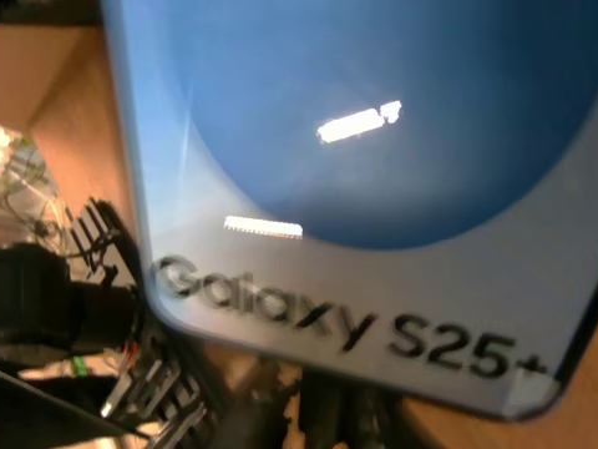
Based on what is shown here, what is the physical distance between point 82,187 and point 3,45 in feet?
1.032

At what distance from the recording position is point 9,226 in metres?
2.428

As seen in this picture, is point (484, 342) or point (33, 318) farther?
point (33, 318)

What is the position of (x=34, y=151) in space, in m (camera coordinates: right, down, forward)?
(-1.592, -0.440, 2.502)

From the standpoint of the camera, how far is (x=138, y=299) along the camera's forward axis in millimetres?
411

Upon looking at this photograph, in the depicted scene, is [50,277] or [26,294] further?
[50,277]

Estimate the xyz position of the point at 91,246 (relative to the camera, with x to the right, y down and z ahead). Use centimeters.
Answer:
(-24.5, 2.6, 49.1)

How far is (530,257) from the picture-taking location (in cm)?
5.1

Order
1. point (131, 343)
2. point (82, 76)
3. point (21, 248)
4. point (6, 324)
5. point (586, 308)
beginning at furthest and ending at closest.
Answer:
point (82, 76) > point (131, 343) > point (21, 248) > point (6, 324) > point (586, 308)

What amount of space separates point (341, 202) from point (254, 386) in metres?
0.040

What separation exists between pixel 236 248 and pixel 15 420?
3.090 feet

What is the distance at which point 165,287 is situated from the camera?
0.233 ft

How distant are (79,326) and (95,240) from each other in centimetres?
15.5

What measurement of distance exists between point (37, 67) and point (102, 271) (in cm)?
49.4

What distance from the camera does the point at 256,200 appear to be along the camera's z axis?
6.2cm

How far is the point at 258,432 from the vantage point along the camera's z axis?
2.51 inches

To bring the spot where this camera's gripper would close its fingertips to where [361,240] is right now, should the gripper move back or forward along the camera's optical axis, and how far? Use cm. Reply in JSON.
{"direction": "back", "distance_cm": 3.7}

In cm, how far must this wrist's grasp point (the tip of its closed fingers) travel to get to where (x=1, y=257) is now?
31.8

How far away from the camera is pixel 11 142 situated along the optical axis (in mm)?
2405

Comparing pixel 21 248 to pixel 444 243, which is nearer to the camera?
pixel 444 243

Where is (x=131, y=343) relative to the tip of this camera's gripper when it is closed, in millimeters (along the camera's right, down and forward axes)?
(-165, 80, 302)

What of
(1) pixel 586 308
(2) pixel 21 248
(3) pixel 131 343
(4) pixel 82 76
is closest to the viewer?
(1) pixel 586 308

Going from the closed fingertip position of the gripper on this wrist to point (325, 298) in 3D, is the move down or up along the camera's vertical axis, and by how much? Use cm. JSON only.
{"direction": "up", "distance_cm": 2.3}

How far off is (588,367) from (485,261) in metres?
0.232

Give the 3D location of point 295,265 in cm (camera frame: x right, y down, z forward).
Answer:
(0.0, 0.6, 6.3)

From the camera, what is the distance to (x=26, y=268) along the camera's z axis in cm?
31.9

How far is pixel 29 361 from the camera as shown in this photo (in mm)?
328
